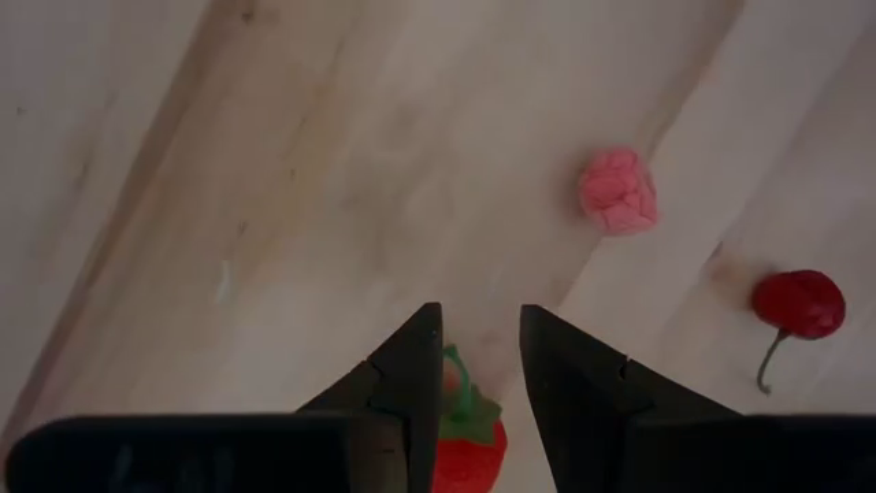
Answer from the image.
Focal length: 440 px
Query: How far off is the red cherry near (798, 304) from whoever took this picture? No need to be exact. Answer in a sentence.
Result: Looking through the camera, the red cherry near (798, 304) is about 169 mm away.
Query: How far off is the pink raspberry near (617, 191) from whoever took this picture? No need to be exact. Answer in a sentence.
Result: Looking through the camera, the pink raspberry near (617, 191) is about 144 mm away.
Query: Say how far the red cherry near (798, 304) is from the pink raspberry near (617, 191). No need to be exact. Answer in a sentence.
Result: The straight-line distance between the red cherry near (798, 304) and the pink raspberry near (617, 191) is 93 mm.
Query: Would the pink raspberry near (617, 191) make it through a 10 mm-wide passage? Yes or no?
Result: No.
